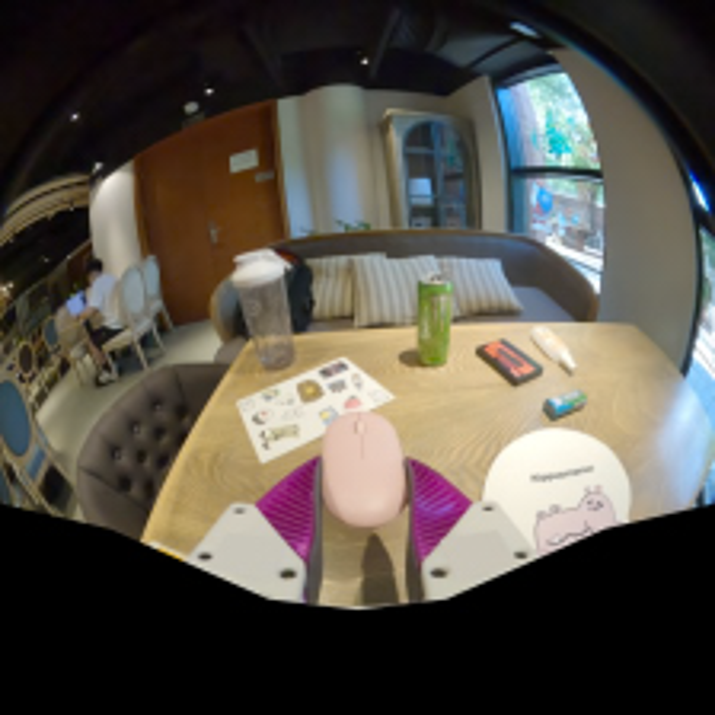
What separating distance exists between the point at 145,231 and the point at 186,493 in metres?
3.621

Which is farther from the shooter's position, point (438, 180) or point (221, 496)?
point (438, 180)

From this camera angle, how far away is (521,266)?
1.329 meters

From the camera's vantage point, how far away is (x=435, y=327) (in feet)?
1.441

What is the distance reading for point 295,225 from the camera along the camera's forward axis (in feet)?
8.714

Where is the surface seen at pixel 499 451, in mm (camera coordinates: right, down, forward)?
(178, 119, 304)

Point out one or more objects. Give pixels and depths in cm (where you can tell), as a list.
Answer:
- round white mat (566, 493): 22.3 cm
- wooden table (448, 410): 38.0 cm
- dark flat packet (509, 362): 43.7 cm
- green can (435, 320): 43.3 cm
- clear pitcher (263, 311)
- grey sofa (384, 247): 144.7 cm

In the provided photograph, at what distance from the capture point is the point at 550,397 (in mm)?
369

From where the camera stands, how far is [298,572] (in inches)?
2.36

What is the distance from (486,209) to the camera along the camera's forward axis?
7.185 feet

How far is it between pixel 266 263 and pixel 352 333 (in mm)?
253

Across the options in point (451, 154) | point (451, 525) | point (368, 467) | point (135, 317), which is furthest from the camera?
point (451, 154)

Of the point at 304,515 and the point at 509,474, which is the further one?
the point at 509,474

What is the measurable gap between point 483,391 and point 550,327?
343 millimetres

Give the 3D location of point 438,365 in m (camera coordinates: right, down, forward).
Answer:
(0.140, 0.015, 0.472)

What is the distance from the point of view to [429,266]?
50.86 inches

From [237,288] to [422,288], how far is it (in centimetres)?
30.0

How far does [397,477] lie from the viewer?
132mm
